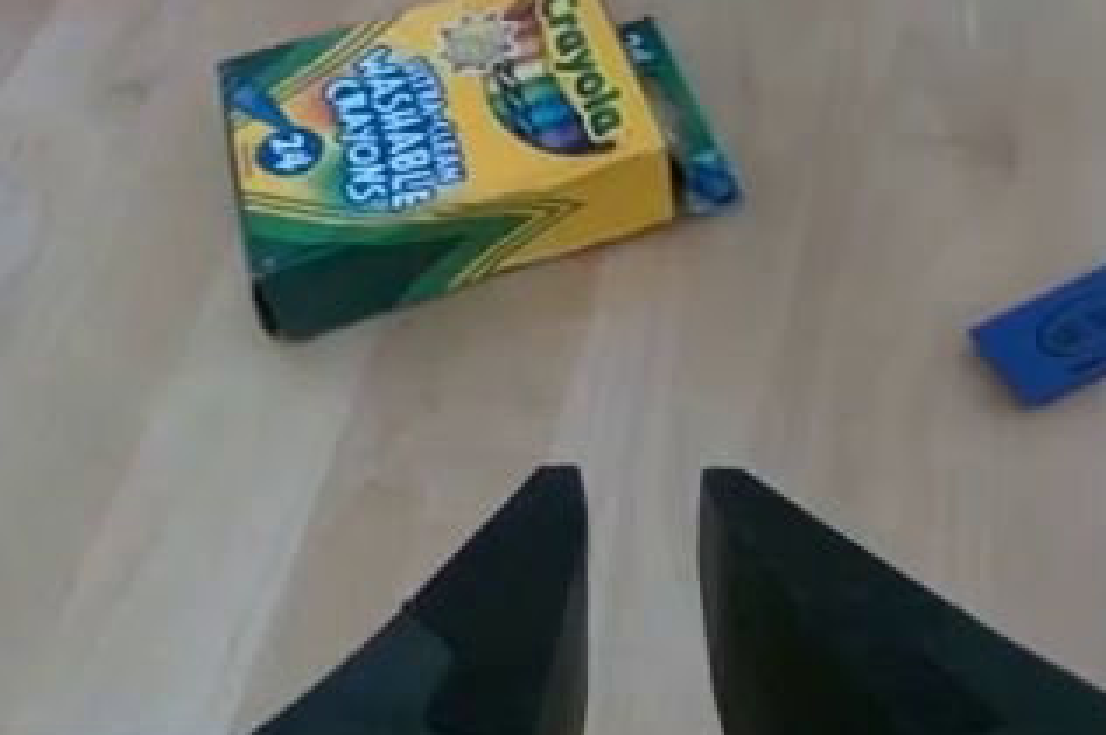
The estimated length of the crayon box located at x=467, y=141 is 11.8 centimetres.
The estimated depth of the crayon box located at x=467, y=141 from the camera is 26.1 centimetres.
